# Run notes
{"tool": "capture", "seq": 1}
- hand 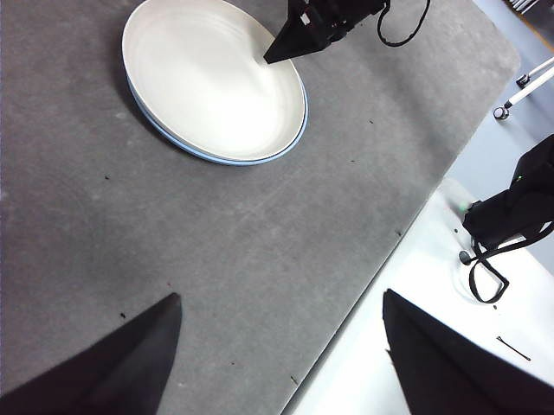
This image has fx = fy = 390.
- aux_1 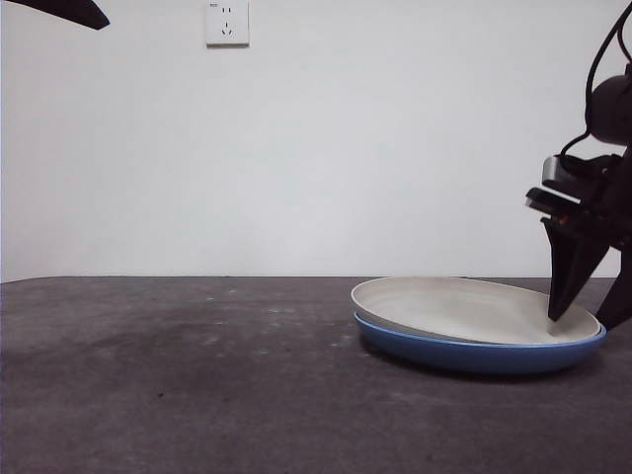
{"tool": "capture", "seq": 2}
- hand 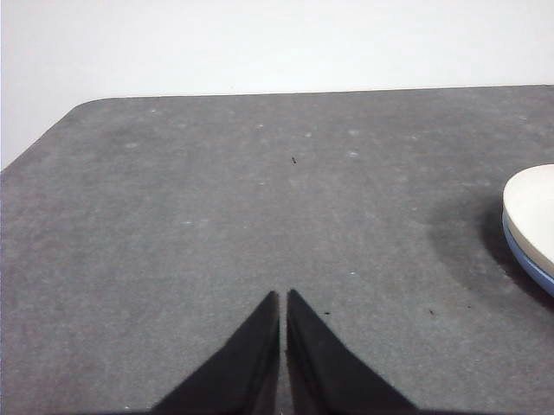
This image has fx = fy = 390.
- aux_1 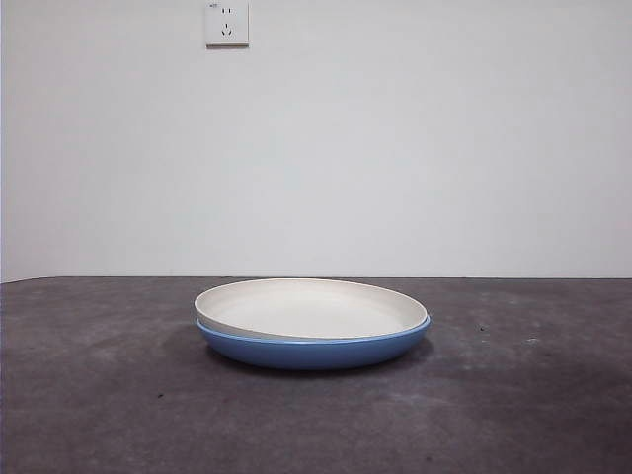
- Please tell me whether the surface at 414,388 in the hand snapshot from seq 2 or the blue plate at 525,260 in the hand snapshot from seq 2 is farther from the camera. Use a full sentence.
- When the surface at 414,388 in the hand snapshot from seq 2 and the blue plate at 525,260 in the hand snapshot from seq 2 are compared by camera distance, the farther is the blue plate at 525,260 in the hand snapshot from seq 2.
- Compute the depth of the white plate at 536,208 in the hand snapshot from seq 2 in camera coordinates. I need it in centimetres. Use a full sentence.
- The white plate at 536,208 in the hand snapshot from seq 2 sits 34.5 centimeters from the camera.
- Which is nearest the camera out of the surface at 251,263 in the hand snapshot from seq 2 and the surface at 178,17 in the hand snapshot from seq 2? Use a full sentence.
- Comparing the surface at 251,263 in the hand snapshot from seq 2 and the surface at 178,17 in the hand snapshot from seq 2, the smaller distance from the camera belongs to the surface at 251,263 in the hand snapshot from seq 2.
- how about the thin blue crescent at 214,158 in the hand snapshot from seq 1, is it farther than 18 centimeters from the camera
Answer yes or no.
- Yes.
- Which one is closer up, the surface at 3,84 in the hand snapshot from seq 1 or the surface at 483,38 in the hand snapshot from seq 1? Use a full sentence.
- Of the surface at 3,84 in the hand snapshot from seq 1 and the surface at 483,38 in the hand snapshot from seq 1, the one in front from the camera's view is the surface at 3,84 in the hand snapshot from seq 1.
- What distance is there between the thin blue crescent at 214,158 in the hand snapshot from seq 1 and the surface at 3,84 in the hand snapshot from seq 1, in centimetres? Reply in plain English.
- Straight-line distance, the thin blue crescent at 214,158 in the hand snapshot from seq 1 to the surface at 3,84 in the hand snapshot from seq 1: 19.2 centimeters.
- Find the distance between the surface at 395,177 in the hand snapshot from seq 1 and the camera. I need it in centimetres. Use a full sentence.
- The z-distance from the camera to the surface at 395,177 in the hand snapshot from seq 1 is 51.4 centimeters.
